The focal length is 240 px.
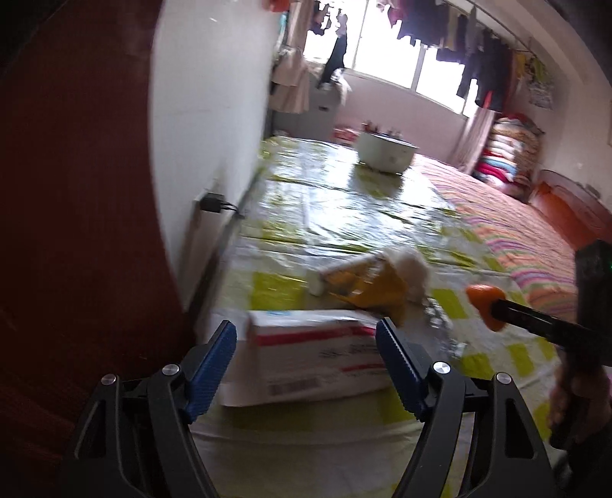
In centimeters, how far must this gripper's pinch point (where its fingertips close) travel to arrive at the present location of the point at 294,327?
2.7

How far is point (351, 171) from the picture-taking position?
641 millimetres

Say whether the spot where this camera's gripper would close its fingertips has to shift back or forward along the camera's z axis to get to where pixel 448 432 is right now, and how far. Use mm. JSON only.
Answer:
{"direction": "back", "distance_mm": 88}

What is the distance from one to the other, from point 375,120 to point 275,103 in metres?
1.40

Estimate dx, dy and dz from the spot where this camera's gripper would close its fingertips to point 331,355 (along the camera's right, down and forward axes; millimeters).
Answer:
(18, 33, 26)

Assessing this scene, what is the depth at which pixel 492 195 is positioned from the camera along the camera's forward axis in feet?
3.57

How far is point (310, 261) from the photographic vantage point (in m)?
0.29

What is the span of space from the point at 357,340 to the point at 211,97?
26.26 inches

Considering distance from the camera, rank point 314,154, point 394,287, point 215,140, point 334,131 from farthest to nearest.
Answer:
point 334,131 → point 314,154 → point 215,140 → point 394,287

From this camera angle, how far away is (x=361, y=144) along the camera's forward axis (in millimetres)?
684

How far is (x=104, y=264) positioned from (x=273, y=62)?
1.68 metres

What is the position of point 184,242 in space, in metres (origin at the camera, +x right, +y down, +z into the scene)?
(-0.311, -0.046, 0.545)

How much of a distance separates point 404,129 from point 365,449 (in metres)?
3.02

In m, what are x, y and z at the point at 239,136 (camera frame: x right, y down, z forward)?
(-0.286, -0.530, 0.883)

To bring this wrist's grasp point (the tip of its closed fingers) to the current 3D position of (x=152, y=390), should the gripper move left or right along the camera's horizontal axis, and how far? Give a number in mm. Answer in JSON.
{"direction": "left", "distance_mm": 48}

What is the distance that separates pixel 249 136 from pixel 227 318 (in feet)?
3.76

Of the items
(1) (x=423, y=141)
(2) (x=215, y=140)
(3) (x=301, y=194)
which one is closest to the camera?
(3) (x=301, y=194)

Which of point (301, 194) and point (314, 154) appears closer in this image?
point (301, 194)

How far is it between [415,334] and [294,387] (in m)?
0.15

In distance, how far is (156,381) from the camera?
0.06 m

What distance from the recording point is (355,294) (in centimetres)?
21.5

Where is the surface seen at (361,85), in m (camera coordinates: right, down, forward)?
(0.620, -1.934, 2.024)

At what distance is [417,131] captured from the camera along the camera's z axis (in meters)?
2.33

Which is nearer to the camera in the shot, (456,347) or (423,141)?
(456,347)

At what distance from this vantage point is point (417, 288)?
26.8 centimetres

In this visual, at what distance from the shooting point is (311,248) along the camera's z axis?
31.4cm

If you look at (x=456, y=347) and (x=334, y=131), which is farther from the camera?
(x=334, y=131)
